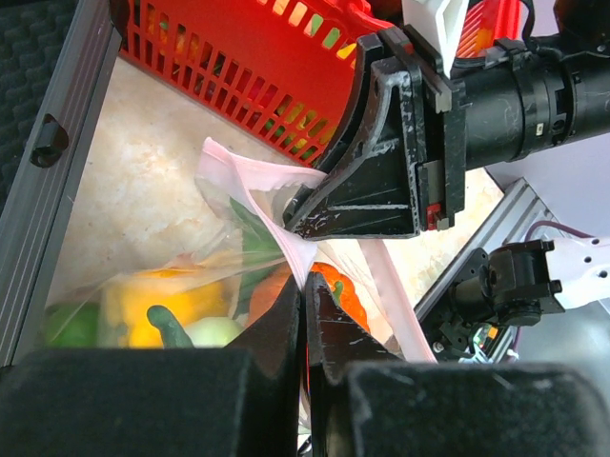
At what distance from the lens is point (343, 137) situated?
23.3cm

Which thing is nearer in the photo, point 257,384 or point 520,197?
point 257,384

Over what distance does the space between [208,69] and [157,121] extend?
0.297ft

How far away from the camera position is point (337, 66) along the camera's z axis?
366 millimetres

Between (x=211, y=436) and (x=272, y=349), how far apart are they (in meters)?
0.052

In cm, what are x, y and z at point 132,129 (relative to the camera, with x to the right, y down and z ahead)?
(-19.1, -11.1, 45.7)

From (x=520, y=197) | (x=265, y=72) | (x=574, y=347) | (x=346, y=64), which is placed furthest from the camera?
(x=520, y=197)

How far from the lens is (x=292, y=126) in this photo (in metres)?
0.463

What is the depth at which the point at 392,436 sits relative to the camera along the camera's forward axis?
1.17 inches

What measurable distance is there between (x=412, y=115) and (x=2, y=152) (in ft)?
0.818

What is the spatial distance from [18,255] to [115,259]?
19.1 centimetres

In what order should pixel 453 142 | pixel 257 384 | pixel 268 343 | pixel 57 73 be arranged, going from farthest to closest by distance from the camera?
pixel 57 73 > pixel 453 142 > pixel 268 343 > pixel 257 384

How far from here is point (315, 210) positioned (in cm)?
24.6

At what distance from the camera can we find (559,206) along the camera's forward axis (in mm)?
730

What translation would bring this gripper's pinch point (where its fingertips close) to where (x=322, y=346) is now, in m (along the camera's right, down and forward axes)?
(0.003, 0.004, -0.066)

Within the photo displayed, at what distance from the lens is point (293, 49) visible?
14.58 inches

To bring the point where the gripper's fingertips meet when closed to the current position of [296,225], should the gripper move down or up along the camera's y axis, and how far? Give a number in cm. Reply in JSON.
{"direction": "up", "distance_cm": 2.1}

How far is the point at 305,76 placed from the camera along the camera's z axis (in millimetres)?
393

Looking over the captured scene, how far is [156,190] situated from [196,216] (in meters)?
0.050

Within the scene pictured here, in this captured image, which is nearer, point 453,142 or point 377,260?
point 453,142

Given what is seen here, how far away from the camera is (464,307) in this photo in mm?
528

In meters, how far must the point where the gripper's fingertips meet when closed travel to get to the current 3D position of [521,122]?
0.138

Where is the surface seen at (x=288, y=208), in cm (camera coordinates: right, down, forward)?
(-1.0, -1.2, 25.5)

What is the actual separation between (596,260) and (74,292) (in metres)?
0.501

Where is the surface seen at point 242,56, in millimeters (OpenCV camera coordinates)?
(-61, -168, 402)

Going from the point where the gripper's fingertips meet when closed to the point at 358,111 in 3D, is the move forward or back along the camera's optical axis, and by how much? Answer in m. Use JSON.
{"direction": "forward", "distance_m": 0.073}
